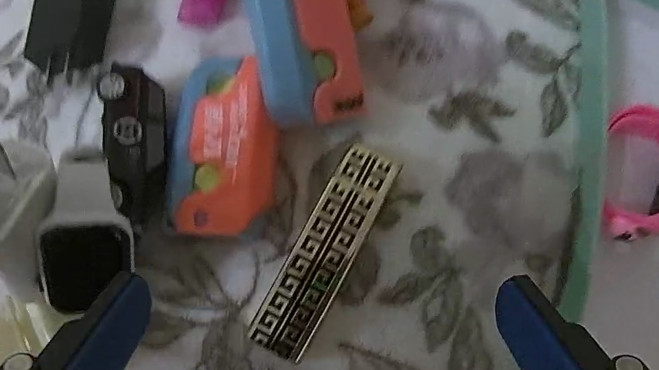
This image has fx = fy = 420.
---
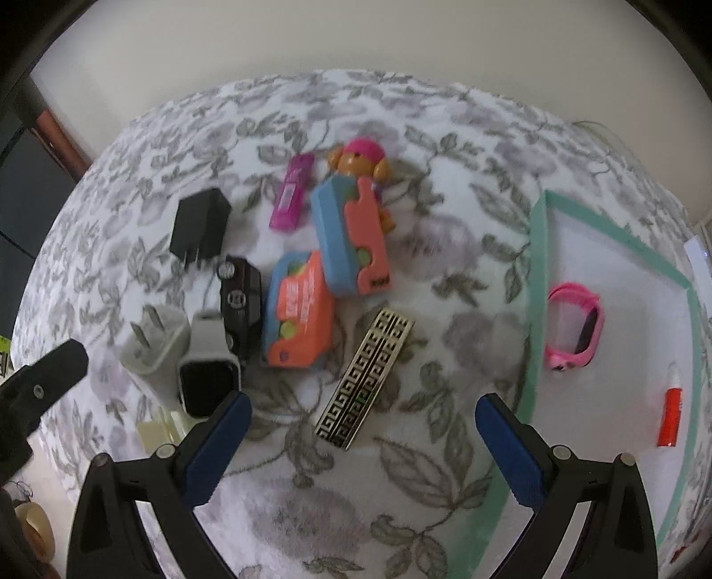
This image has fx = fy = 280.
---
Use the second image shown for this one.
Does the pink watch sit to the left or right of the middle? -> right
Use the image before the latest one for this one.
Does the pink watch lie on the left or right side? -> right
